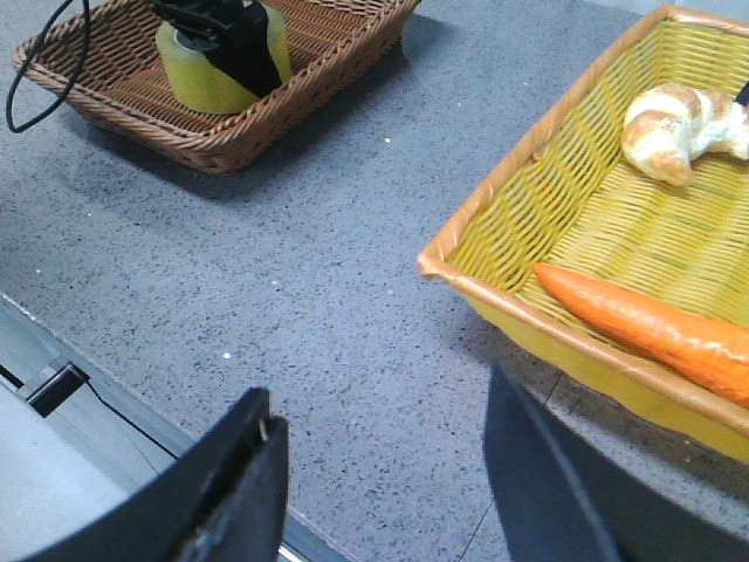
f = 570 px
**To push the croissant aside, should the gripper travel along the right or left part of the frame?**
right

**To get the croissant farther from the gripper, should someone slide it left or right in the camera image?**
right

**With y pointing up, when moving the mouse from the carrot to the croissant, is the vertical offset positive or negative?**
positive

